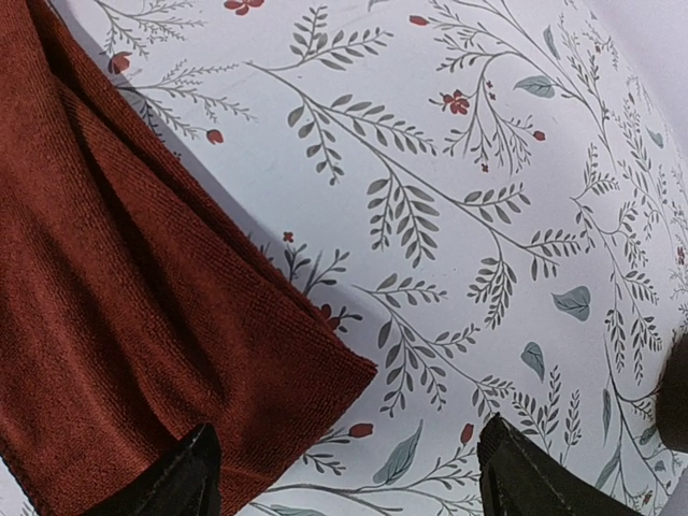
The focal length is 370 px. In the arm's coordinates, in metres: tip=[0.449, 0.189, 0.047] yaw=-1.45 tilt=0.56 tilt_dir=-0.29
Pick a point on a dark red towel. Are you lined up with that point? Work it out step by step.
Dark red towel: at (148, 325)
Spot straight below the gripper: (337, 421)
Offset right in the picture: about -0.060 m
Offset up in the picture: about 0.032 m
Picture right, in the arm's axes = (cos(yaw), sin(yaw)) = (cos(-1.45), sin(-1.45)) = (0.121, -0.993)
Picture up, in the arm's axes = (-sin(yaw), cos(yaw)) = (0.993, 0.121)
Move = offset right * picture right + offset up * picture up = -0.060 * (0.121, -0.993) + 0.032 * (0.993, 0.121) = (0.025, 0.063) m
New position = tip + move = (0.449, 0.189) + (0.025, 0.063) = (0.474, 0.252) m
Length of the move = sqrt(0.025^2 + 0.063^2) = 0.068 m
Lined up (within 0.02 m)? 0.068 >= 0.02, so no
